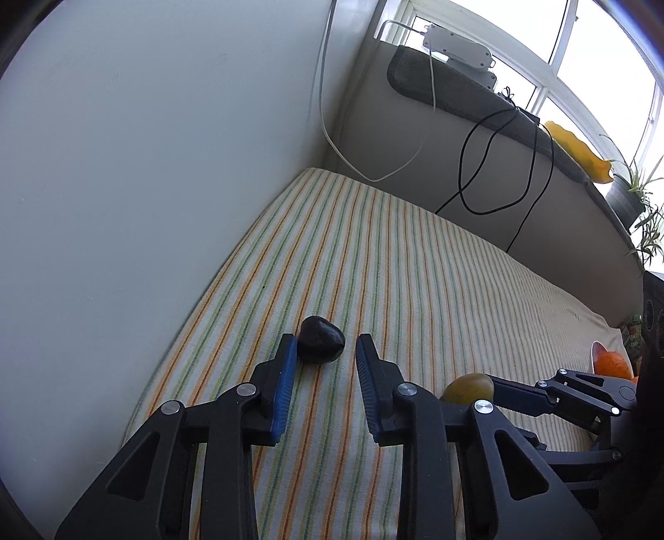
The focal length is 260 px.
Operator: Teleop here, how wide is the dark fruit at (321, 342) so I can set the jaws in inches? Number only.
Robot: 0.9
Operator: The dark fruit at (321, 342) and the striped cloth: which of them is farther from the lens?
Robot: striped cloth
